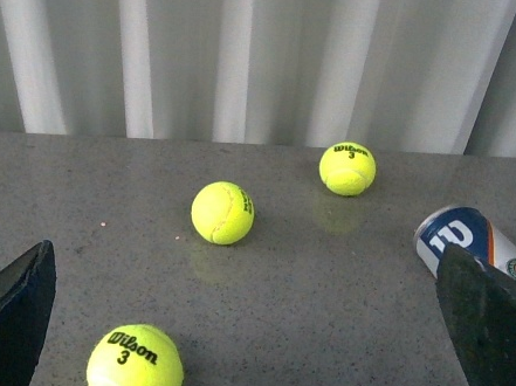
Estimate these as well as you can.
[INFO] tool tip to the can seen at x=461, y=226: 39.4 cm.
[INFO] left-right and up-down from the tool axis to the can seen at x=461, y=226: 22.9 cm right, 19.0 cm down.
